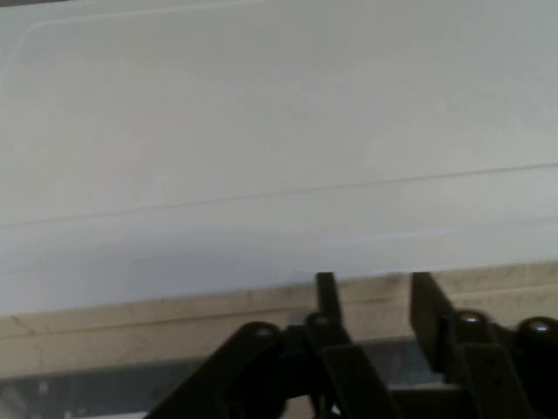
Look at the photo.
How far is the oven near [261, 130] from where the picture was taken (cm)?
roughly 27.2 centimetres
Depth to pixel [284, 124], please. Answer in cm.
roughly 27.3 centimetres
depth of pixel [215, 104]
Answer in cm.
roughly 29.2 centimetres
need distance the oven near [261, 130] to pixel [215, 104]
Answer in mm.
roughly 37 millimetres
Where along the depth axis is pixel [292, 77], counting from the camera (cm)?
roughly 30.4 centimetres
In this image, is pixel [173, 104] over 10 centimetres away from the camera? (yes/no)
yes
